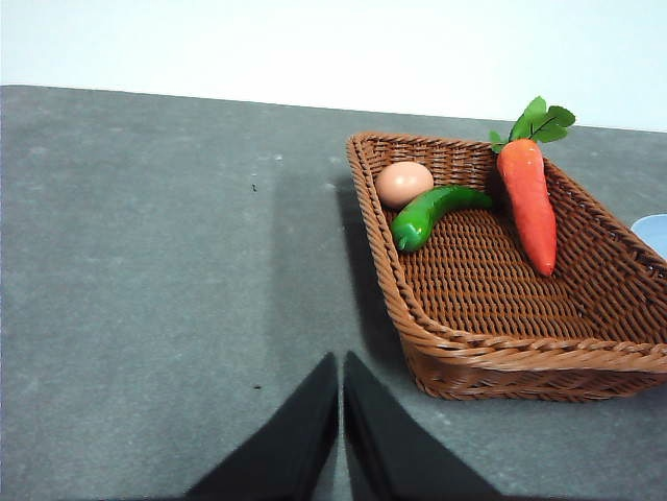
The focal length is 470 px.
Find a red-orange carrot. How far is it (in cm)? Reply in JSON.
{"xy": [519, 159], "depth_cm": 43.2}
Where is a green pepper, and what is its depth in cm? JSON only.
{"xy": [413, 224], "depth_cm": 37.1}
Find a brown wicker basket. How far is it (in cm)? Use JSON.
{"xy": [477, 296], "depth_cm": 35.3}
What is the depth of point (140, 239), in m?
0.38
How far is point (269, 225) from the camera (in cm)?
42.3
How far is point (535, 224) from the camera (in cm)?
39.2
